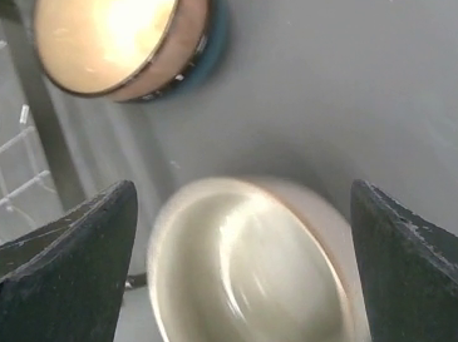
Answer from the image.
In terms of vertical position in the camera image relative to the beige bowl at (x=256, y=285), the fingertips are further up.
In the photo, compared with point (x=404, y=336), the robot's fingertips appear higher.
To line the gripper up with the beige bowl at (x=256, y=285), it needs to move 0.5 cm right.
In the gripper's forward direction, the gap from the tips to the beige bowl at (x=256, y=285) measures 5.1 cm.
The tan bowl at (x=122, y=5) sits 25.0 cm from the gripper's fingertips.
